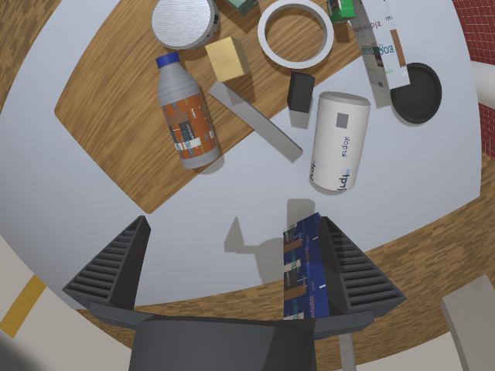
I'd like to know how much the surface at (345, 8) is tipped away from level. 0°.
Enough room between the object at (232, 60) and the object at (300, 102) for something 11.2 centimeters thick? No.
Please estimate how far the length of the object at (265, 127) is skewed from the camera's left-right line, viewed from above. 40°.
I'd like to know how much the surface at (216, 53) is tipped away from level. 0°.
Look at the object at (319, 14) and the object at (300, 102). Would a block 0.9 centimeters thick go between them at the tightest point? No.
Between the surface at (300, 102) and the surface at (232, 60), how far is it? 8.6 centimeters.
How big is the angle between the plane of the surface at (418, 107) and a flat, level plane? 0°.
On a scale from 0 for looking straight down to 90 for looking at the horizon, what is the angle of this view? 31°.
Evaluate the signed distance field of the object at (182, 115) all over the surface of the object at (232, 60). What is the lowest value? 3.8 centimeters.
